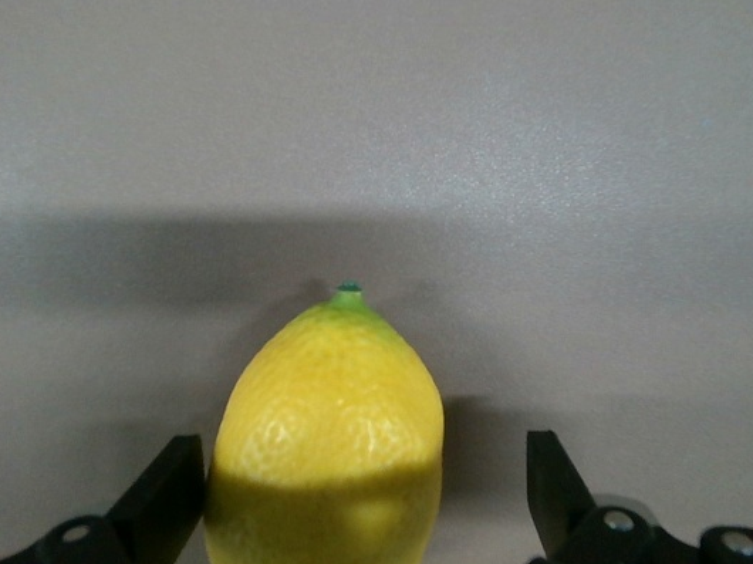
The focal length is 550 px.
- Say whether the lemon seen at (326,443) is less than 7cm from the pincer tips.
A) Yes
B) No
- A
